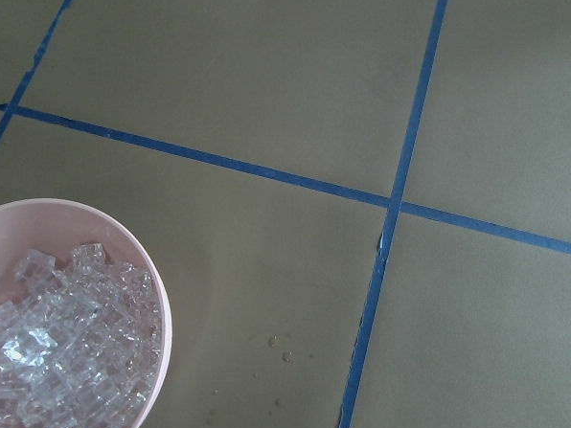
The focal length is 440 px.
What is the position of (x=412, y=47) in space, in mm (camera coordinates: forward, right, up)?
(456, 131, 173)

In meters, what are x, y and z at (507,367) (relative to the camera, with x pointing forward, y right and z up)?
(0.365, 0.183, -0.127)

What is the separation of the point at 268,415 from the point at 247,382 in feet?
0.101

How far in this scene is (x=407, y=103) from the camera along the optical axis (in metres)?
0.438

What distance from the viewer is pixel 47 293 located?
354mm

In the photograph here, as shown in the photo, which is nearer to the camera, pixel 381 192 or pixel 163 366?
pixel 163 366

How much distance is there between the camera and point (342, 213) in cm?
41.0

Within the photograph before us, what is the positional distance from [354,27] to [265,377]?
0.360m

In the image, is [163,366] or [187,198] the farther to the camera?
[187,198]

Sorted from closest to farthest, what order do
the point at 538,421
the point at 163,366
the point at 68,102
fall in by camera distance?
the point at 163,366 < the point at 538,421 < the point at 68,102

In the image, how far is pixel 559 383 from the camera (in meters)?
0.359

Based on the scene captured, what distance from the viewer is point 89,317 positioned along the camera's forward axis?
347 mm

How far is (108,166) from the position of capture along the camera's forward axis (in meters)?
0.437

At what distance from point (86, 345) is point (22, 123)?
256 millimetres

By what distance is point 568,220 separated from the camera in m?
0.397

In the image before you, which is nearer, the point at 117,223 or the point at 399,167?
the point at 117,223

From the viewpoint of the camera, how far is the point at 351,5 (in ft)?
1.561

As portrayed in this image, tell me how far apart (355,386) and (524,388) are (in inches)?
5.38

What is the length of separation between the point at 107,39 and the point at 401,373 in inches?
17.62

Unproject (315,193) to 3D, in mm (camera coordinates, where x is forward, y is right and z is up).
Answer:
(417, 28, 19)

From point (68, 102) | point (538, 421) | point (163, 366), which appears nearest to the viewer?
point (163, 366)

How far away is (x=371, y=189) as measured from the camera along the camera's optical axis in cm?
41.5

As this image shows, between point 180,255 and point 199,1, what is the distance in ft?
0.935
